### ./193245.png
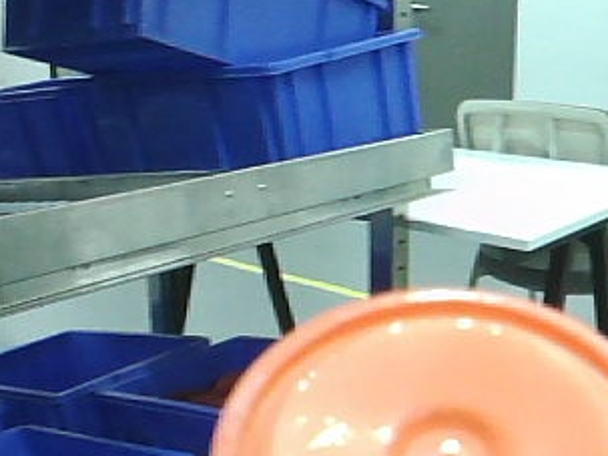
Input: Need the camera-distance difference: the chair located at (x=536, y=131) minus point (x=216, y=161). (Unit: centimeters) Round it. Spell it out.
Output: one hundred sixty-one centimetres
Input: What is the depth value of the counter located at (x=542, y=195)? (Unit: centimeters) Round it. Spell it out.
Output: two hundred thirty-four centimetres
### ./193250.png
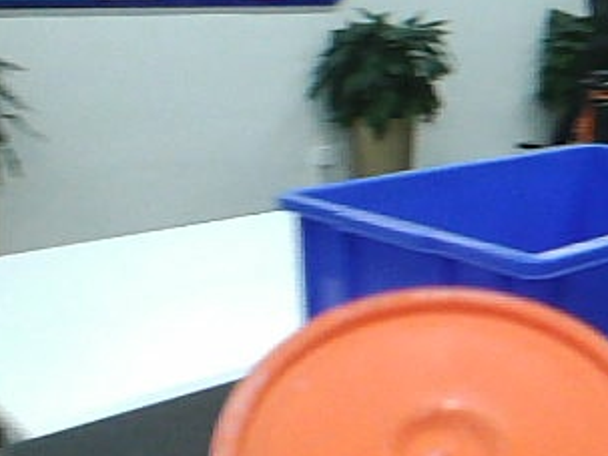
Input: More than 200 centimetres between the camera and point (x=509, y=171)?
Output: no
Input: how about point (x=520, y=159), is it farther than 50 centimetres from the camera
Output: yes
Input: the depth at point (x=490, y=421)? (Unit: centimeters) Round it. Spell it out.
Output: ten centimetres
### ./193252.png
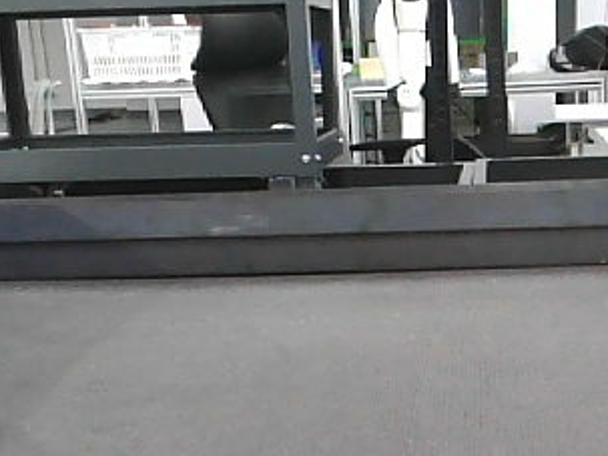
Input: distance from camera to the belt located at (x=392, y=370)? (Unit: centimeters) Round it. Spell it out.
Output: seventy-one centimetres
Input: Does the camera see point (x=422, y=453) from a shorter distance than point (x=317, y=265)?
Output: yes
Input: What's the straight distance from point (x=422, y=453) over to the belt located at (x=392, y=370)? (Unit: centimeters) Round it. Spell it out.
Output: fifteen centimetres
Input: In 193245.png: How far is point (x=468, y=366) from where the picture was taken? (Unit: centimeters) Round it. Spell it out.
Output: ten centimetres
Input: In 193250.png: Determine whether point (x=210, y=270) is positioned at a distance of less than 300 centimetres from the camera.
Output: yes
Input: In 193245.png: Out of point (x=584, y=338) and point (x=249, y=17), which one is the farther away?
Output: point (x=249, y=17)
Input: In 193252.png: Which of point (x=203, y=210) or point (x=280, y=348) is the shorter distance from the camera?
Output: point (x=280, y=348)
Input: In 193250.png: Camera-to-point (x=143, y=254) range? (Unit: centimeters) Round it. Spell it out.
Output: one hundred sixty-two centimetres
